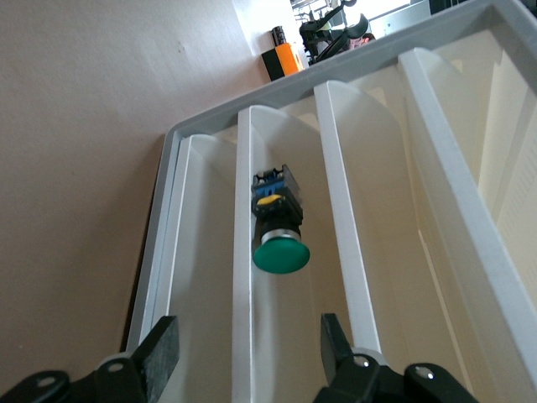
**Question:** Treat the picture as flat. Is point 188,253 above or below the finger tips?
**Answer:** above

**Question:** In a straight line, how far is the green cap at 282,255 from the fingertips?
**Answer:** 0.064 metres

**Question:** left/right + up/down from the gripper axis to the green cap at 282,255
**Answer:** right: 0.018 metres and up: 0.023 metres

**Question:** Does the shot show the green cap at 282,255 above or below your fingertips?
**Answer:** above

